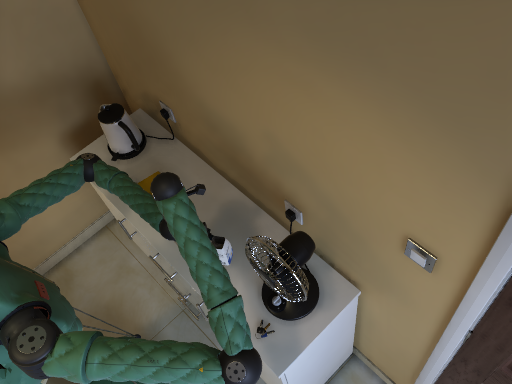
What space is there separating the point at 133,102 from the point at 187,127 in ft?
1.864

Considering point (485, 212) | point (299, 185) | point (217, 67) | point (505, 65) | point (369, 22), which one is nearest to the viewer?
point (505, 65)

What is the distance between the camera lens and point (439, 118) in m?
0.901

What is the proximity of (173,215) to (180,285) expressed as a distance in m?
1.187

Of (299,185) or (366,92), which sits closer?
(366,92)

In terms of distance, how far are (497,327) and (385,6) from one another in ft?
2.838

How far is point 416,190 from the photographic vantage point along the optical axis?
1.108m

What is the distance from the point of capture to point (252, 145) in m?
1.677

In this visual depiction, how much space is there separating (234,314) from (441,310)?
2.007ft

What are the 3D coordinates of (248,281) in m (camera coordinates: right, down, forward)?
(-0.028, 0.335, 1.842)

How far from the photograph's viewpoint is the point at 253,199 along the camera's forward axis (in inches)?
81.19

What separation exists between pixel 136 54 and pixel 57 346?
1193mm

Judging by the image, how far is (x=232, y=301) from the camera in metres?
1.236

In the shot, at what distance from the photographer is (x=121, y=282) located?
110.68 inches

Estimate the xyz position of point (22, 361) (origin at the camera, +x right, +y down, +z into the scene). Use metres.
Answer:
(-0.592, 0.430, 1.246)

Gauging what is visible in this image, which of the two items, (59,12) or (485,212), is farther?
(59,12)

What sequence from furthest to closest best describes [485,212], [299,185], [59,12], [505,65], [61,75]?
[61,75]
[59,12]
[299,185]
[485,212]
[505,65]

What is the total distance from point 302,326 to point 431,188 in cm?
84.3

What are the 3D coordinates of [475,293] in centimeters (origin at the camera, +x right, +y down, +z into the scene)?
(52.6, 24.3, 117.8)

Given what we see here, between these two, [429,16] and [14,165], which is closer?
[429,16]

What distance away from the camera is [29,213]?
1.704m

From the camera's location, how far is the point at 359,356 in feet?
7.803

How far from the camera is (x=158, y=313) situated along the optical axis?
2677mm
